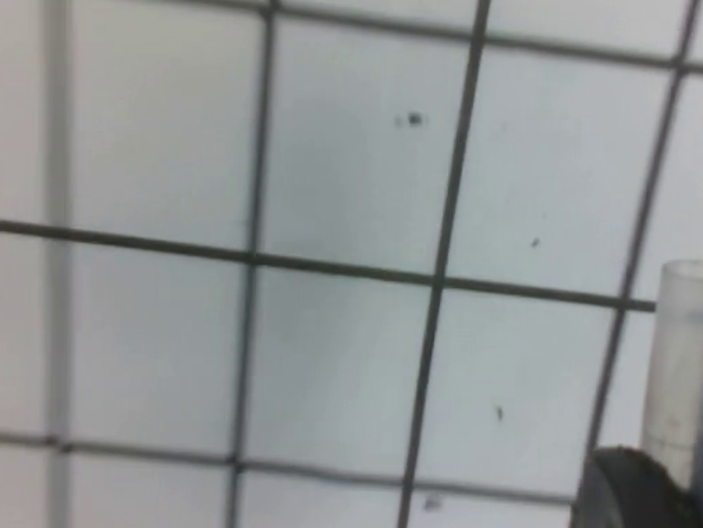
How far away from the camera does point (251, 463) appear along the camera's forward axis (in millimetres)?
280

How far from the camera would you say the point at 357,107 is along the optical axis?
0.824 ft

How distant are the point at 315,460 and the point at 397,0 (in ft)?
0.483

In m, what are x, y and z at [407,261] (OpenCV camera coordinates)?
(0.017, -0.001, 0.261)

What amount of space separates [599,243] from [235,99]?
11.8 cm

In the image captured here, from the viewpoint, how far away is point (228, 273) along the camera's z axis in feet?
0.863

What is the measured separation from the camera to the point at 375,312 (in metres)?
0.266

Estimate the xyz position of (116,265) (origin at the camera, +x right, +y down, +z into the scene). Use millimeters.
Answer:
(-73, 0, 263)

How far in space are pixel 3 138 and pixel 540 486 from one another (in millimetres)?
203

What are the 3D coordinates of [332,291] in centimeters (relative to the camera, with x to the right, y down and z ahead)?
(-0.6, 0.9, 26.5)

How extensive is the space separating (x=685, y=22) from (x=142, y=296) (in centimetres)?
18.0

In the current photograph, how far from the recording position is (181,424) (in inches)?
10.83

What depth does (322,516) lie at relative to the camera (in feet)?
0.939

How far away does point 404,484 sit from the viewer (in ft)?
0.927

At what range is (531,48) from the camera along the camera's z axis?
0.246 metres

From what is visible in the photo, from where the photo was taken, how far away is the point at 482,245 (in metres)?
0.260

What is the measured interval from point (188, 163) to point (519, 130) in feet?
0.326

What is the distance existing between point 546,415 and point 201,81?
0.151m
